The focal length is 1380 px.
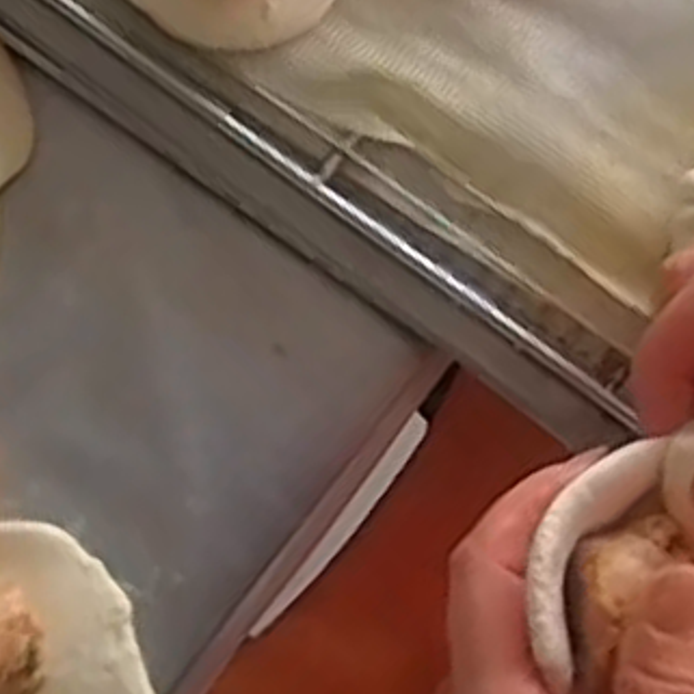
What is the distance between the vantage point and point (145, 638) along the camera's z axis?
45.4 centimetres

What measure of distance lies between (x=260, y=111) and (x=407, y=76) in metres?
0.05

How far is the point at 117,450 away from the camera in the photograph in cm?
45.7

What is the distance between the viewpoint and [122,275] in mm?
466

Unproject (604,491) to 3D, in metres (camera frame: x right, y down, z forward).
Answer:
(0.061, 0.035, 0.338)

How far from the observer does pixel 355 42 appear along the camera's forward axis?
454 millimetres

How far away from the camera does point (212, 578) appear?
0.46m

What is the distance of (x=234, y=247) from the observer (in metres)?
0.47

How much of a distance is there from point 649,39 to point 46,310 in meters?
0.22

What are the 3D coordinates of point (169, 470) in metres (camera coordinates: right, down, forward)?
(-0.059, 0.041, 0.457)

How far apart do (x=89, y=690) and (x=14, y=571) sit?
4.5cm

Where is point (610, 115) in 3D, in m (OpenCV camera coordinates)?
(0.086, -0.076, 0.457)

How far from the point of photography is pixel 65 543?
45.4cm

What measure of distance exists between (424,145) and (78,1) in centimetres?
12.5

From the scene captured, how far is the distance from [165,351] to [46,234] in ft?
0.19

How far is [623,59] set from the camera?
46.2 cm

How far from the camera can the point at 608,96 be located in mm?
459

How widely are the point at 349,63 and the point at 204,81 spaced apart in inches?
1.89
